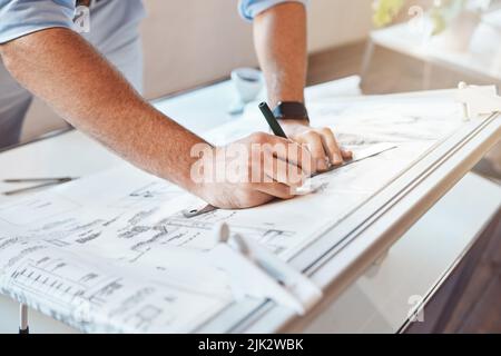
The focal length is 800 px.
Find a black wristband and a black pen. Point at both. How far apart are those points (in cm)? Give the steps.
Black wristband: at (291, 111), depth ≈ 127.3 cm
Black pen: at (272, 120), depth ≈ 109.3 cm
Offset across the image ≈ 4.4 cm
Depth offset = 127.3 - 109.3 = 18.0 cm
Distance = sqrt(offset across the image^2 + depth offset^2) = sqrt(4.4^2 + 18.0^2) = 18.5 cm
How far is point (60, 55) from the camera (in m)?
1.01
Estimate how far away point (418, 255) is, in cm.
117.1
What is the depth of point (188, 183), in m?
1.01
